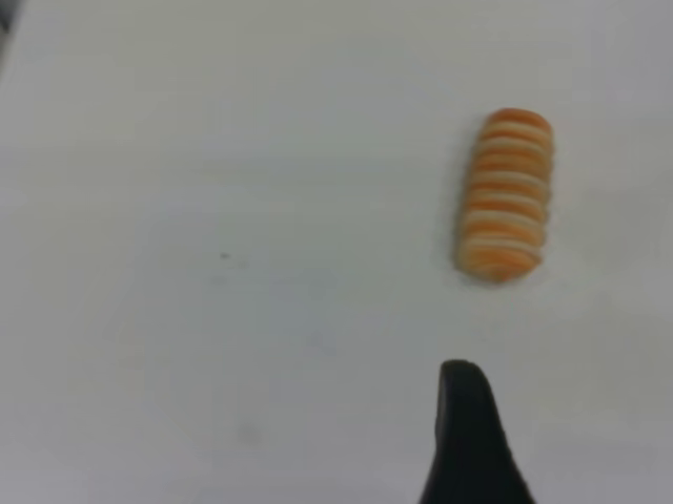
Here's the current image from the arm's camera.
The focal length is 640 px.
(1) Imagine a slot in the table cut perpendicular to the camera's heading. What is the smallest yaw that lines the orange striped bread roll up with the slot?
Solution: approx. 76°
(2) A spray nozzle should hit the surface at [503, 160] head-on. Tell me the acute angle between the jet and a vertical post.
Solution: approx. 17°
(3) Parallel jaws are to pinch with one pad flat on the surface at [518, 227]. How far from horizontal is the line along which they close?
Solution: approx. 85°
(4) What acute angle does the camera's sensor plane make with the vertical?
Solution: approx. 64°
